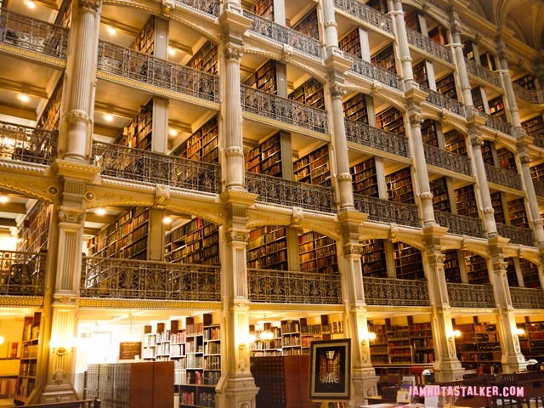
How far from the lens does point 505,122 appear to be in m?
18.3

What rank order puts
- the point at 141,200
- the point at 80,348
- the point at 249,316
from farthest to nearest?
1. the point at 80,348
2. the point at 249,316
3. the point at 141,200

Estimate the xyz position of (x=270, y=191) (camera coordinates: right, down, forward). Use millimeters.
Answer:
(-27, -263, 10438)

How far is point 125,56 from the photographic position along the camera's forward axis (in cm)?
930

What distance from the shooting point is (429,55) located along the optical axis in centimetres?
1591

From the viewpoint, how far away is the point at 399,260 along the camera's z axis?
46.5ft

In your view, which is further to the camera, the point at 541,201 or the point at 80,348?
the point at 541,201

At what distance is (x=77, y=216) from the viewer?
7.62m

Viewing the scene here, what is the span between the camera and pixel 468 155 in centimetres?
1598

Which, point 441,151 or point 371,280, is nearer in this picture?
point 371,280

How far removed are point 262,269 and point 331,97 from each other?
5084 mm

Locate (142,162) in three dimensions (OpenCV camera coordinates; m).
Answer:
(-2.37, -0.75, 8.93)

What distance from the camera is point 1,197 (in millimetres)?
10500

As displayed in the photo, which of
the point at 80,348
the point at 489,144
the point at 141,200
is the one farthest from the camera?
the point at 489,144

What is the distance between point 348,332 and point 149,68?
6841 millimetres

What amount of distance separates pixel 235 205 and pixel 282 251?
2073mm

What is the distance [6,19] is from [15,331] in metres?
5.87

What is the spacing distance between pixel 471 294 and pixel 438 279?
6.10ft

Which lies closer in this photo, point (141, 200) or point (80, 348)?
point (141, 200)

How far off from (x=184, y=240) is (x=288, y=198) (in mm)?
2958

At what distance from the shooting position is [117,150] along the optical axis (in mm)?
8727

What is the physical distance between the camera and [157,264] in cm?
854

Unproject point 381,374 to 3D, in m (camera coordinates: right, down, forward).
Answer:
(2.89, 4.51, 12.95)
